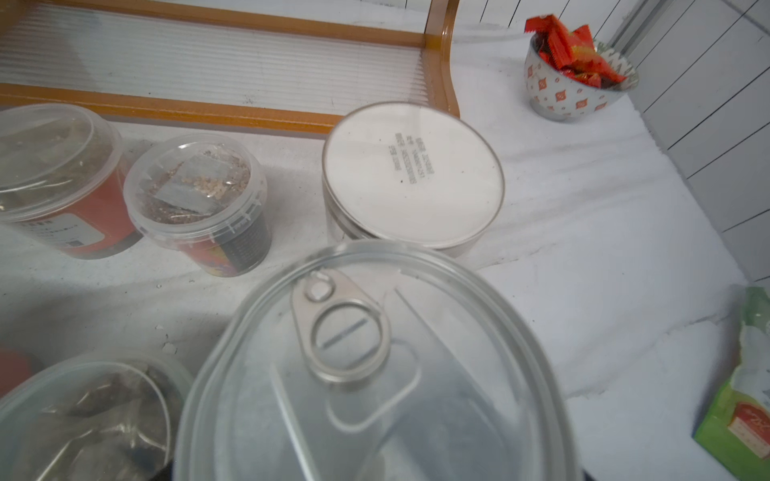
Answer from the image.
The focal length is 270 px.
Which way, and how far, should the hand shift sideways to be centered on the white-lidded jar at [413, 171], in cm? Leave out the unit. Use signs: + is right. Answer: 1.6
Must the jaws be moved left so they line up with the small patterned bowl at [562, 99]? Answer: no
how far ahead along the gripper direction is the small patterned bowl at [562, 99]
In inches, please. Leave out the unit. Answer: 10.4
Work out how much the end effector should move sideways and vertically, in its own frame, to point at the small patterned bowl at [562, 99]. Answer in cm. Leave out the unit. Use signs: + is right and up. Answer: (20.1, 8.6)
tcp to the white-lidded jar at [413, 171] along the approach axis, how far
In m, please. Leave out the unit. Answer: 0.063
